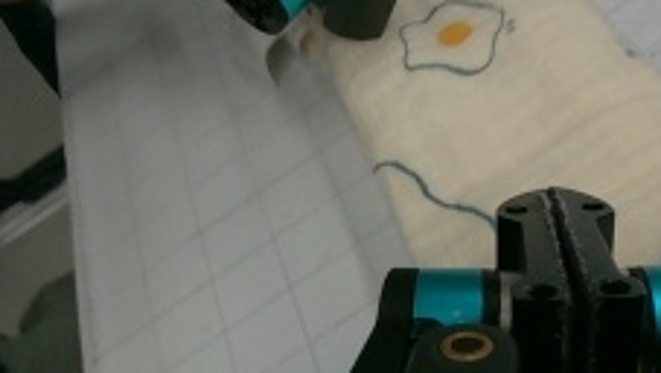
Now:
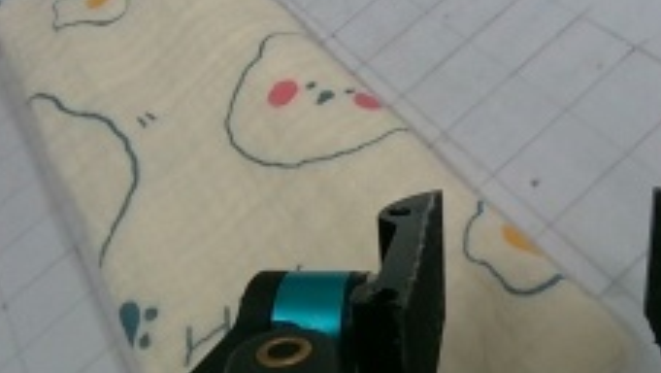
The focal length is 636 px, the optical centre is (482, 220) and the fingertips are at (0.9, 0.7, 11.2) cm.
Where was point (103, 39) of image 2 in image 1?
[466, 96]
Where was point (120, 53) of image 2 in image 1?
[491, 123]
